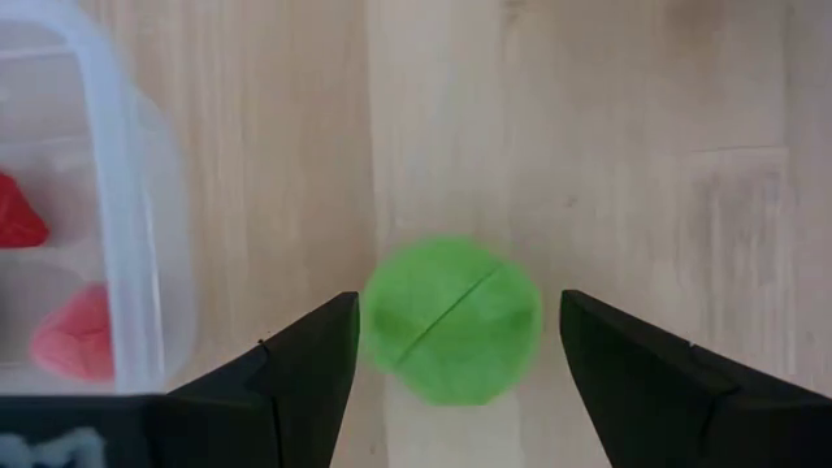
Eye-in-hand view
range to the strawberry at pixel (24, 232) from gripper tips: 150 millimetres
